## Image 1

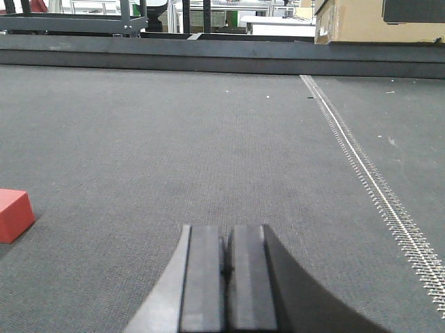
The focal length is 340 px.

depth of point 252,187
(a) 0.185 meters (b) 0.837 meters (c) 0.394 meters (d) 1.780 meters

c

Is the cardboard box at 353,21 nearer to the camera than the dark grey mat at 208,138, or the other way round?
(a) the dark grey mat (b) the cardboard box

a

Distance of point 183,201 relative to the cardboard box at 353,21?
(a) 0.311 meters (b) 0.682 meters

b

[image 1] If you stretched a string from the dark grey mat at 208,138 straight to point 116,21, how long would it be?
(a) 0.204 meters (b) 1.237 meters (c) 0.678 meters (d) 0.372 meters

b

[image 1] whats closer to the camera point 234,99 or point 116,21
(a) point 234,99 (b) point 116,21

a

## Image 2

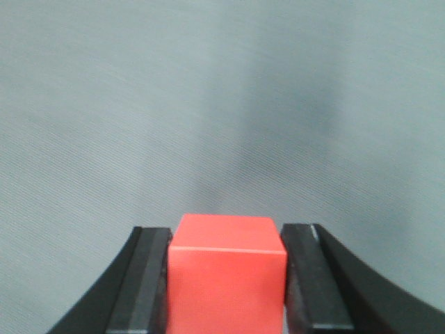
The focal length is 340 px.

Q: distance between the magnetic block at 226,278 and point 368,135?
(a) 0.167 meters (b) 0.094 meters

a

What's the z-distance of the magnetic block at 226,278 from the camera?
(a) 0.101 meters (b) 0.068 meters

a

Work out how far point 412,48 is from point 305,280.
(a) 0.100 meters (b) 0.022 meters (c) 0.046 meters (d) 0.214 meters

d

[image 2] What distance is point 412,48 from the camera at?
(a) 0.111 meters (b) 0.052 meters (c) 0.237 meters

c

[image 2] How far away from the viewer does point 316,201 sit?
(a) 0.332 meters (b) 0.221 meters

b

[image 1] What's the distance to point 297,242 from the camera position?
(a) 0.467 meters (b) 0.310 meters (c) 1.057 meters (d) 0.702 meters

b

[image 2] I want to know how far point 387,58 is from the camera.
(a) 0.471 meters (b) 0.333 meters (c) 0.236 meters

c

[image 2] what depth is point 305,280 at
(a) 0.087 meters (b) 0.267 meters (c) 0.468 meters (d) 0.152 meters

a

